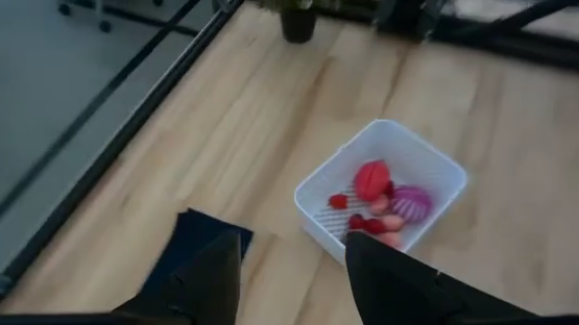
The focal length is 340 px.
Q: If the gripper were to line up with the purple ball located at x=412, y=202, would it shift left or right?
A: The answer is right.
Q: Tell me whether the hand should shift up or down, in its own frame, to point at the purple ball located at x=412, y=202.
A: The gripper should go down.
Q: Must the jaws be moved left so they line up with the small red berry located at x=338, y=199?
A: No
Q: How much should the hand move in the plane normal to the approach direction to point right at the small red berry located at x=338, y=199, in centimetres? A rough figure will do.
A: It's 10 cm right and 13 cm down.
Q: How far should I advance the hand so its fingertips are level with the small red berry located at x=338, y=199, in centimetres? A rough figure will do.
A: About 39 cm along the axis.
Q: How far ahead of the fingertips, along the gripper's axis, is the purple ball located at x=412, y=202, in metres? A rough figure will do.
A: The purple ball located at x=412, y=202: 0.34 m.
